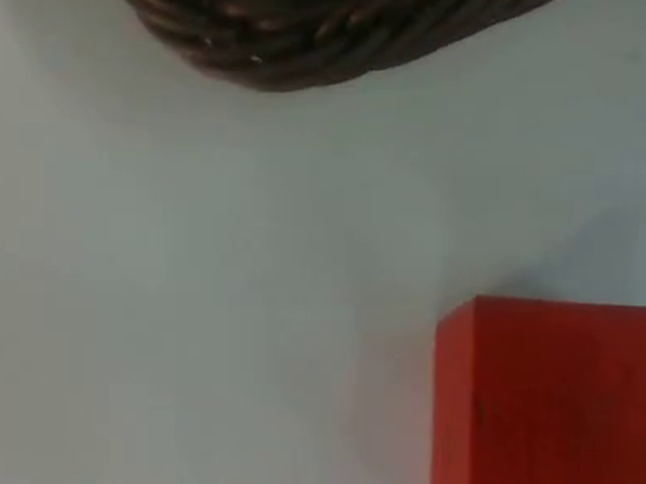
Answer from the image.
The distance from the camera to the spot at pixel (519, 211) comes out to 10.4 in.
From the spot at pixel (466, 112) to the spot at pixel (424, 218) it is 1.2 in.
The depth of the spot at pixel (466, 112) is 10.6 in.
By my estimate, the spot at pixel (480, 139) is 10.5 in from the camera.
